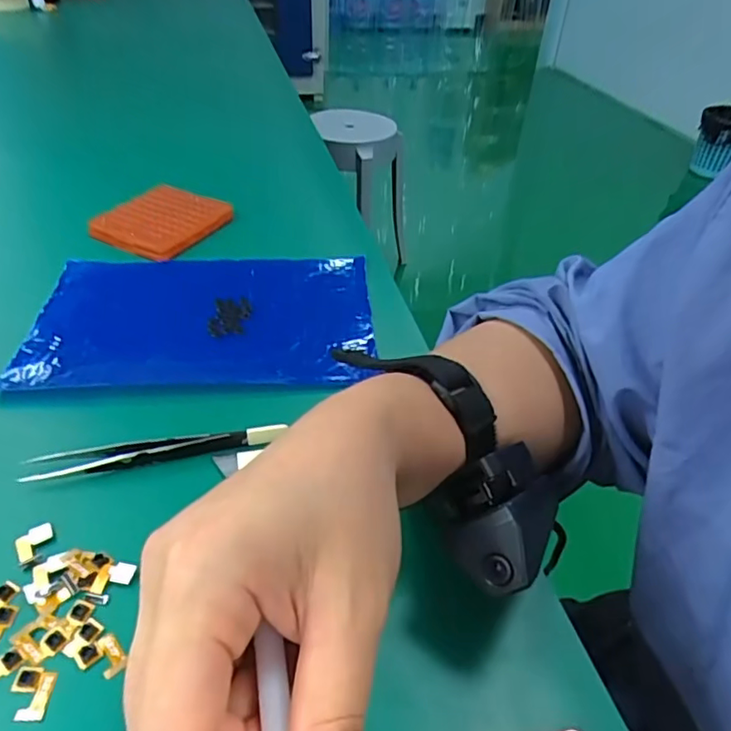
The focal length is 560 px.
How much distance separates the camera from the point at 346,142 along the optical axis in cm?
140.2

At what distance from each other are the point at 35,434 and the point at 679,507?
0.325m

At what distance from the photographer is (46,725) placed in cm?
20.0

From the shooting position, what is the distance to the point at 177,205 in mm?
479

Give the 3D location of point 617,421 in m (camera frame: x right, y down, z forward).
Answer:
(0.124, 0.028, 0.278)

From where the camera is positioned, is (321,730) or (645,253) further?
(645,253)

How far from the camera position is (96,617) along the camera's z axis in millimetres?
229

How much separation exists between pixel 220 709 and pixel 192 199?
1.434 feet

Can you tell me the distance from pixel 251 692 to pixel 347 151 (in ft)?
4.607

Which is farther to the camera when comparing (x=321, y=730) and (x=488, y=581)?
(x=488, y=581)

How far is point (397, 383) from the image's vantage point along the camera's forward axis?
0.723 ft

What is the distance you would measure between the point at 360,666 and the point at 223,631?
35 millimetres

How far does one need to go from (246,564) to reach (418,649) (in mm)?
124

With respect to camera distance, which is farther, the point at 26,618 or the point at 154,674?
the point at 26,618

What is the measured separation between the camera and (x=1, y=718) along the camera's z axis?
0.659 ft

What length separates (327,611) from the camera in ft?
0.466

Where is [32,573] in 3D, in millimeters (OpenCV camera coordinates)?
(-142, 89, 240)

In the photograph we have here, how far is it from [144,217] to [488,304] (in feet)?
0.981

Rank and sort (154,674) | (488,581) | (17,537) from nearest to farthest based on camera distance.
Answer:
(154,674)
(488,581)
(17,537)

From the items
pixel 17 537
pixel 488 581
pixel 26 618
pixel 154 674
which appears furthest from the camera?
pixel 17 537

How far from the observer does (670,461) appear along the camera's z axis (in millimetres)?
245

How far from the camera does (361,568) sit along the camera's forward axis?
0.150 metres

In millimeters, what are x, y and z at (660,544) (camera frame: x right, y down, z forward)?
(138, 84, 264)
